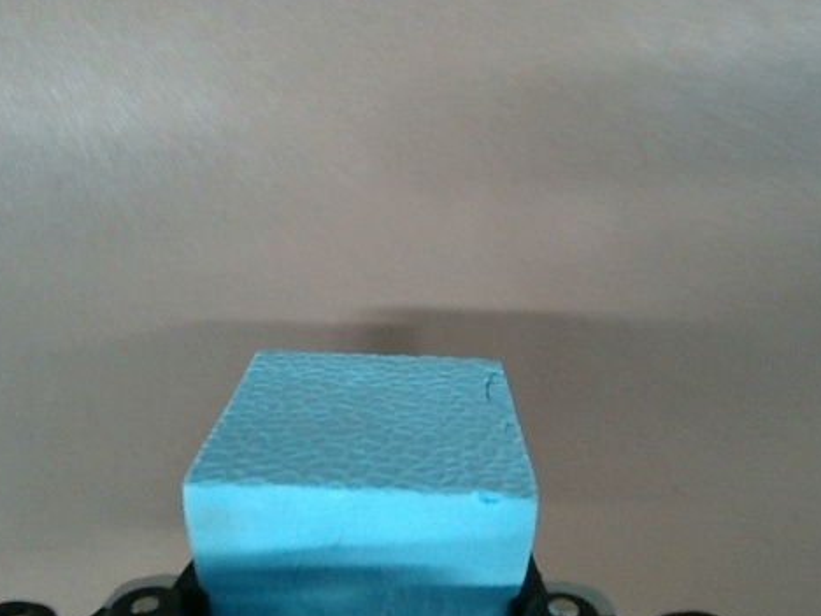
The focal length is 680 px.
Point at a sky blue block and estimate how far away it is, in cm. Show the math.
Location: (360, 492)
Edges: (190, 536), (532, 536)
Apparent size = 532 - 190 = 342 px
True size ≈ 5.7 cm
Distance = focal length * true size / apparent size = 680 * 5.7 / 342 = 11.3 cm
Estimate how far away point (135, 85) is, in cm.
19.2
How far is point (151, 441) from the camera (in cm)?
22.2
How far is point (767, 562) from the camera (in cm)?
22.9
